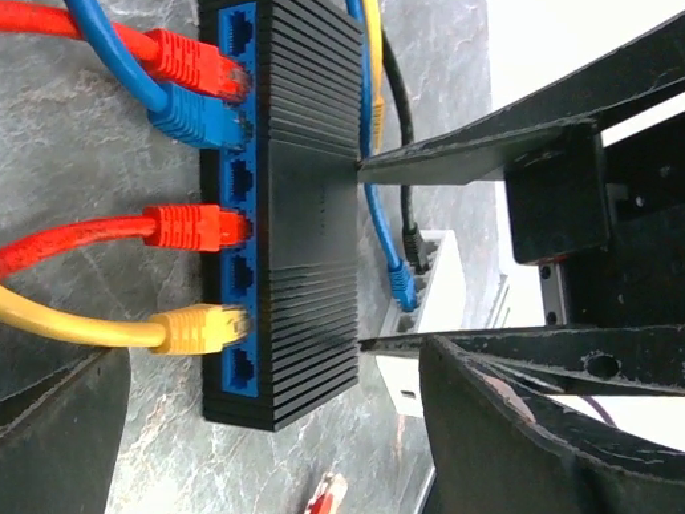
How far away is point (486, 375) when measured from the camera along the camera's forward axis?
0.116 m

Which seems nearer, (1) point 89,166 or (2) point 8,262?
(2) point 8,262

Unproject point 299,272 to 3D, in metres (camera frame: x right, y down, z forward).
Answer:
(-0.015, 0.005, 0.187)

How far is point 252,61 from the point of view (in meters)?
0.170

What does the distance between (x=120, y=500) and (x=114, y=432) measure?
0.117 ft

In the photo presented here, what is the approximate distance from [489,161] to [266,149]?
0.099 metres

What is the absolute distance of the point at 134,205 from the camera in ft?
0.505

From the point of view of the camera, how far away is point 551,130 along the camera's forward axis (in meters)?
0.208

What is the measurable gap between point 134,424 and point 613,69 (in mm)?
185

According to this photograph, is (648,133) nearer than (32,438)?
No

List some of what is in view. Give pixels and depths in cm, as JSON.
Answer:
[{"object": "black switch", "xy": [291, 198], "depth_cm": 18.2}, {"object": "red plug", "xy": [191, 225], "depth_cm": 15.3}, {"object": "blue plug", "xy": [198, 118], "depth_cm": 15.2}, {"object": "yellow plug", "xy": [198, 328], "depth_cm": 15.1}]

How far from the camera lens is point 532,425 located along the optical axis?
91mm

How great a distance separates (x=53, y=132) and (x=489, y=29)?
510mm

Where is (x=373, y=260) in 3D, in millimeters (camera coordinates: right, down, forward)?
(16, 2, 315)

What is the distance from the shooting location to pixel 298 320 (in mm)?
188

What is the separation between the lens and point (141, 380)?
15.8cm

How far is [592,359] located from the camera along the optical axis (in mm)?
193

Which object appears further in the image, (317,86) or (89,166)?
(317,86)
